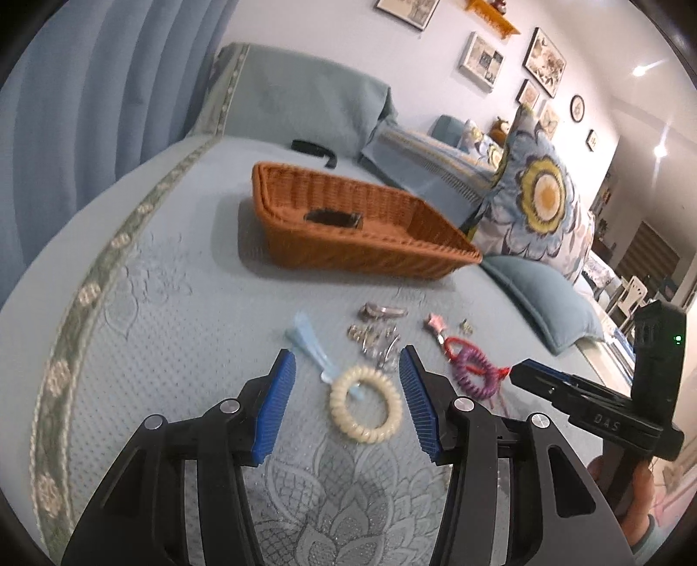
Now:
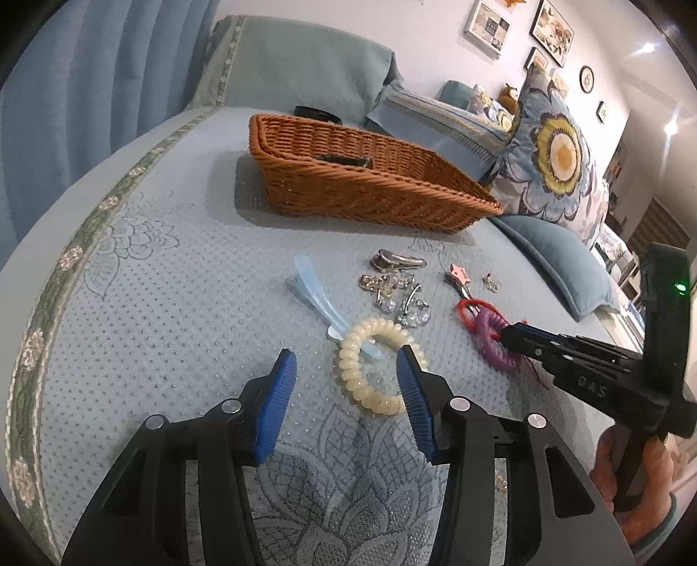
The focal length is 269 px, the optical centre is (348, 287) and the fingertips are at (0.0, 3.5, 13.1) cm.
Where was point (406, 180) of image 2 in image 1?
[392, 239]
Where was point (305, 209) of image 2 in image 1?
[301, 263]
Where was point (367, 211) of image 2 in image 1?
[357, 264]
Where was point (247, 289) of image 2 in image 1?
[254, 338]
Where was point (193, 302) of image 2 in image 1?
[209, 348]
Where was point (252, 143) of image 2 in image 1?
[256, 201]
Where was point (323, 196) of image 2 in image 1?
[317, 253]
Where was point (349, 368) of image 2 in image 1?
[338, 406]
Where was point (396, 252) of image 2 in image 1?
[380, 303]
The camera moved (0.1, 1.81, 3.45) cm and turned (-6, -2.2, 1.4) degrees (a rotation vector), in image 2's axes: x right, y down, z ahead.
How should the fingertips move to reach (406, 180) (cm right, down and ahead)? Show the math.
In image 1: (392, 239)
Lens distortion: too large to triangulate
Depth by eye ≈ 21.2 cm
Right of the camera ≈ 4.9 cm
Down from the camera ≈ -9.2 cm
From the fingertips = (right, down, depth) - fingertips = (4.9, -9.2, 21.2) - (0.0, 3.5, 13.1) = (4.9, -12.7, 8.1) cm
Between the fingers? no
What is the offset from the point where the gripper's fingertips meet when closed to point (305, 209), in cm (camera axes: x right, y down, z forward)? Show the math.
In image 1: (301, 263)
Lens distortion: too large to triangulate
Depth by eye ≈ 22.7 cm
Right of the camera ≈ -3.8 cm
Down from the camera ≈ -6.9 cm
From the fingertips = (right, down, depth) - fingertips = (-3.8, -6.9, 22.7) - (0.0, 3.5, 13.1) = (-3.8, -10.4, 9.6) cm
Between the fingers? no
